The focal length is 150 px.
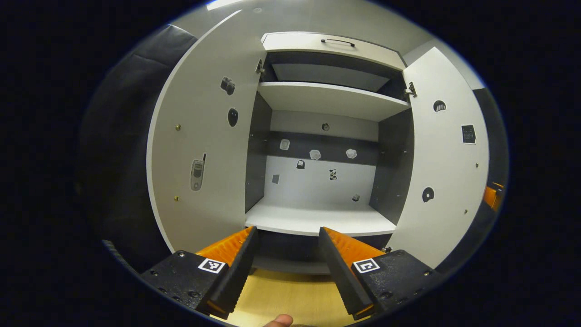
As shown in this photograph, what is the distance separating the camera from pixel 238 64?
0.688 ft

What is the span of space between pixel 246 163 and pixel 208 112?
0.700 ft

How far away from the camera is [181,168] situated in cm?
14.3

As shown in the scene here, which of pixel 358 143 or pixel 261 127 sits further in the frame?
pixel 358 143

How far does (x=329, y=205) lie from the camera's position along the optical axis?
56.5cm

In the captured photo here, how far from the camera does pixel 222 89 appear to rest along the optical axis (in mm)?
192

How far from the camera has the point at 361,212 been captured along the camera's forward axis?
482 mm

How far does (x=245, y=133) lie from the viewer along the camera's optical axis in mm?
325

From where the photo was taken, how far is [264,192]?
64.2 centimetres

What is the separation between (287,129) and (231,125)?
14.80 inches

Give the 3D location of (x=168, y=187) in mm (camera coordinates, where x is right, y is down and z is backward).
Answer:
(-139, 28, -120)

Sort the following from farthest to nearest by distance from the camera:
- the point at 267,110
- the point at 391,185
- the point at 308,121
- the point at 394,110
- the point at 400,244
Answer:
the point at 308,121 → the point at 267,110 → the point at 391,185 → the point at 394,110 → the point at 400,244

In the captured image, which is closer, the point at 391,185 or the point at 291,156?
the point at 391,185

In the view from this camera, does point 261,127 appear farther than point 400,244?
Yes

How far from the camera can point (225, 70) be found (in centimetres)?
18.2

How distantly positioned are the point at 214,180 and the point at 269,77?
17.69 inches

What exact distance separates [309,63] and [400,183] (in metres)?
0.563

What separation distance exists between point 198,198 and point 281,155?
465 mm

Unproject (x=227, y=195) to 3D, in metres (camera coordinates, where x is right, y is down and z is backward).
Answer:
(-0.126, 0.066, -0.265)

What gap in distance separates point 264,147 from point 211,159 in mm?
364

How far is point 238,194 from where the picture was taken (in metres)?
0.319

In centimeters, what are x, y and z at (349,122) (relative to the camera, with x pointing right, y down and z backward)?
(25.8, -21.4, -56.8)

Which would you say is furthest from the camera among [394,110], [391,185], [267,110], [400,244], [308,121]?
[308,121]
